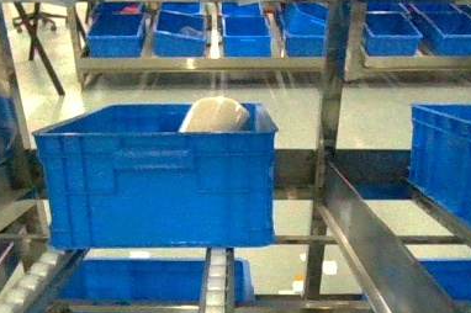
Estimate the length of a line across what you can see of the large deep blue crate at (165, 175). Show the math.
Physical span ≈ 29.9 cm
Edges: (46, 177), (273, 174)
Apparent span = √((273 − 46)² + (177 − 174)²) = 227 px
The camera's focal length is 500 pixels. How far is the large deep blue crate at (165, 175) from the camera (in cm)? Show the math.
Distance from the camera = focal length × physical span ÷ apparent span = 500 × 29.9 ÷ 227 = 65.9 cm
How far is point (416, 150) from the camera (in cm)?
99.4
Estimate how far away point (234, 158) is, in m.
0.652
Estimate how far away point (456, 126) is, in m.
0.802
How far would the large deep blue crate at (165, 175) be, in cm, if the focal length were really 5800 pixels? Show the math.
Distance from the camera = focal length × physical span ÷ apparent span = 5800 × 29.9 ÷ 227 = 764.0 cm
